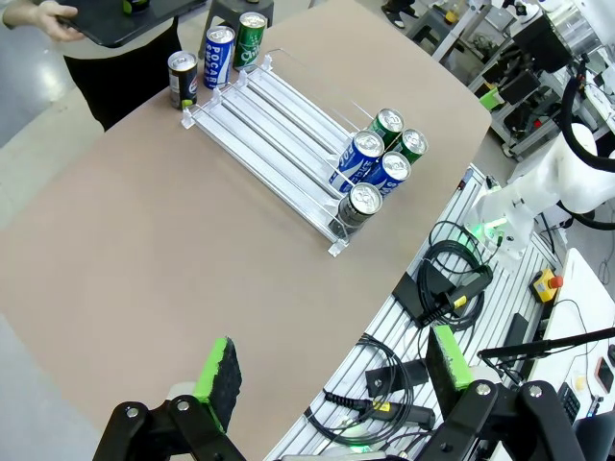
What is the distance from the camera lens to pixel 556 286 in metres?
0.84

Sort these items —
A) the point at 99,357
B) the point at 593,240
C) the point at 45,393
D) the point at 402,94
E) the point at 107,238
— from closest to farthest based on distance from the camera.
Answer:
1. the point at 99,357
2. the point at 107,238
3. the point at 402,94
4. the point at 45,393
5. the point at 593,240

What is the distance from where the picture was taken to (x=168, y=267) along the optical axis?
52.5cm

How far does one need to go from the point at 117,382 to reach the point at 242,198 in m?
0.37

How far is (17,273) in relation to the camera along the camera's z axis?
440 mm

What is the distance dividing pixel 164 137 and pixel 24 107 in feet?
5.24

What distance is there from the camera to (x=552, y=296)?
0.85m

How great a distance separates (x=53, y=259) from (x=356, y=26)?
0.92m

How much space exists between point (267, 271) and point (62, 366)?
38.0 centimetres

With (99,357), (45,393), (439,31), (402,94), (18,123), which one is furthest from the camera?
(439,31)

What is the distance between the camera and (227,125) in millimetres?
627

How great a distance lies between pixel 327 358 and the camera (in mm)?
549

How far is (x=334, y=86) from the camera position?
2.437 ft

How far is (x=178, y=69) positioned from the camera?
0.52m

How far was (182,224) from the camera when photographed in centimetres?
55.2

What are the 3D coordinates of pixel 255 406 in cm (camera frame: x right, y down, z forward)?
(-8.1, 26.8, 49.4)

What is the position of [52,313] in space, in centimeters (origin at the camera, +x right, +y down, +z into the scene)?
(-40.9, 12.7, 44.3)

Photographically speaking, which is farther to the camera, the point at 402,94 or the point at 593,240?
the point at 593,240

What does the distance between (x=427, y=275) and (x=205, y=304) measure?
53.4 centimetres

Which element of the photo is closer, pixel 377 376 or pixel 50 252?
pixel 50 252

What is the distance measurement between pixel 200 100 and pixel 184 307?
40.1 cm

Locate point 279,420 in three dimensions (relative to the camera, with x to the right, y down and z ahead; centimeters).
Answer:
(-4.4, 29.3, 49.6)

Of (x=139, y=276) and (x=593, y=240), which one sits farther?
(x=593, y=240)
